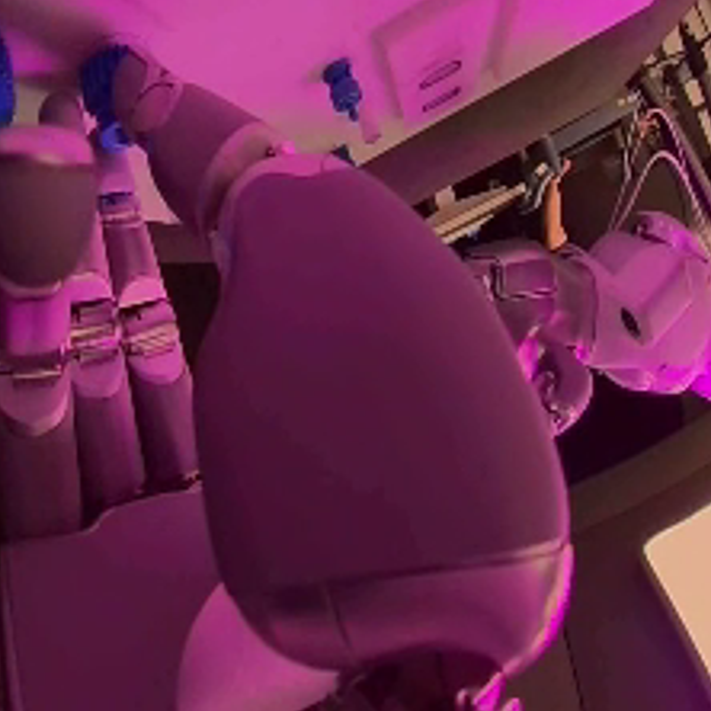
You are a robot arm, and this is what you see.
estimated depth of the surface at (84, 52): 88 millimeters.
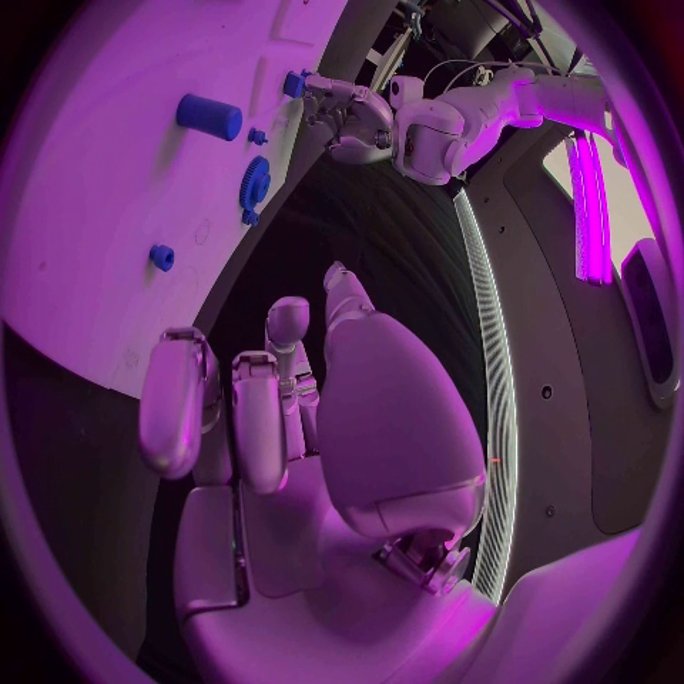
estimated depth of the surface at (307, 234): 674 millimeters.
